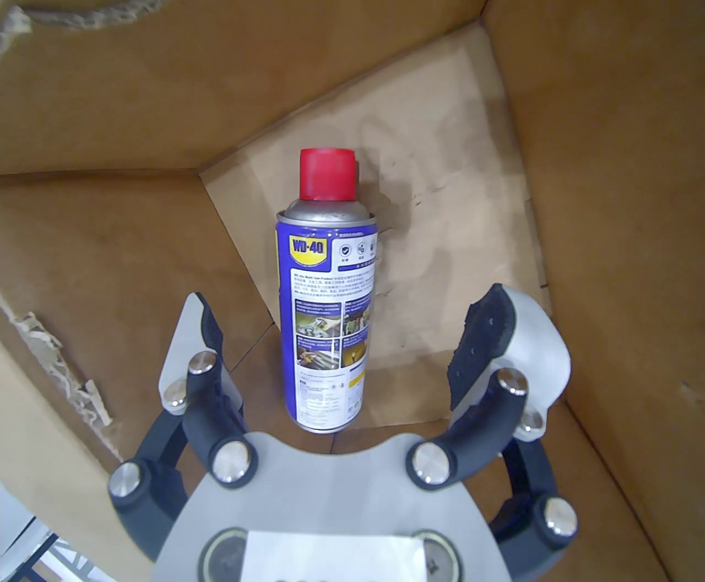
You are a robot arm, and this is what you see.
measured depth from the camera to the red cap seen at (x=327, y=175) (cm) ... 15
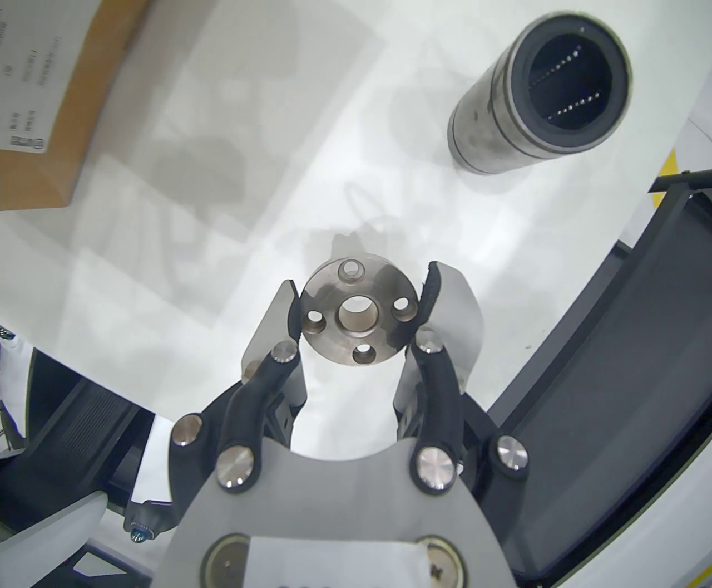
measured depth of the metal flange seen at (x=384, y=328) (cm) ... 11
